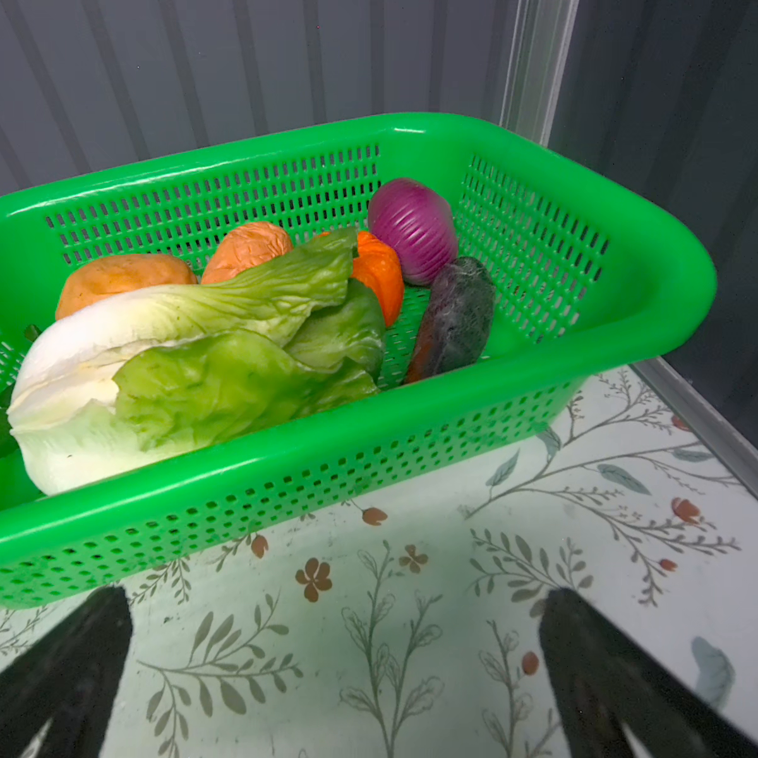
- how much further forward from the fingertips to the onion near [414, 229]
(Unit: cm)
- about 22.9 cm
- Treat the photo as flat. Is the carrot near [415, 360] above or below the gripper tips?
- above
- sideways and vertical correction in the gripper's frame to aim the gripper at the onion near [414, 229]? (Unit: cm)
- right: 5.5 cm, then up: 3.8 cm
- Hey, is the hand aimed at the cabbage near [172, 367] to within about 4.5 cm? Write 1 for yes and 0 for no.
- 0
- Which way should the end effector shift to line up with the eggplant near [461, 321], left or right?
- right
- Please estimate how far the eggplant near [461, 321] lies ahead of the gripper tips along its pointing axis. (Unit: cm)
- about 15.7 cm
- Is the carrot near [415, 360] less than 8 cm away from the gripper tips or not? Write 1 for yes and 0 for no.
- 0
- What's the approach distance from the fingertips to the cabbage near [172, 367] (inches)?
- about 2.5 in
